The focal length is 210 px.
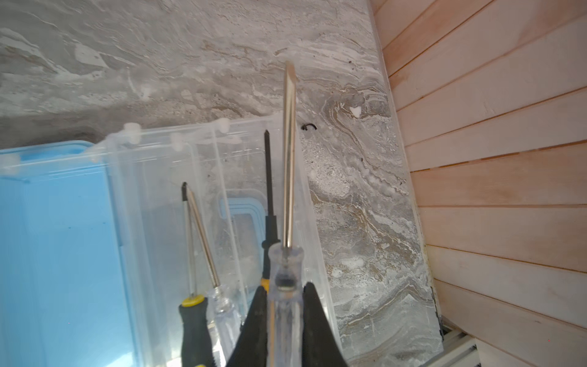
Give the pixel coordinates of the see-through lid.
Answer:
(153, 206)

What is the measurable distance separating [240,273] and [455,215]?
0.37 meters

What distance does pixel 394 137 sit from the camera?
348mm

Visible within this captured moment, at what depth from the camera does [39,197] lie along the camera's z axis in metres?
0.21

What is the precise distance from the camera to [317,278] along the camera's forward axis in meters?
0.29

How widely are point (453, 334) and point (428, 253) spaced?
131 millimetres

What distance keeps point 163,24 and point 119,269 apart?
11.15 inches

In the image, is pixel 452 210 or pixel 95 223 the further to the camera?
pixel 452 210

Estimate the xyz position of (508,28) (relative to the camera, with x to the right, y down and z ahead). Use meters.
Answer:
(0.289, -0.178, 0.257)

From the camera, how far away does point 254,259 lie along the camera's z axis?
26.6 cm

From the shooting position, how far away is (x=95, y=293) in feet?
0.71

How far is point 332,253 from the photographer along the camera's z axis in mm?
297

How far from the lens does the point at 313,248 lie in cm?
28.9

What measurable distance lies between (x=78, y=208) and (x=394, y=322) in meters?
0.44

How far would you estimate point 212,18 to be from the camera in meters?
0.28

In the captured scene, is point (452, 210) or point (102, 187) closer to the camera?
point (102, 187)

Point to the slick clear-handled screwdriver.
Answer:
[285,272]

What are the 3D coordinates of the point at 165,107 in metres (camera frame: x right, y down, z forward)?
(-0.141, -0.084, 0.255)

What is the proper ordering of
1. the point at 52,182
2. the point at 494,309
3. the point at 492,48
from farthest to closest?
1. the point at 494,309
2. the point at 492,48
3. the point at 52,182
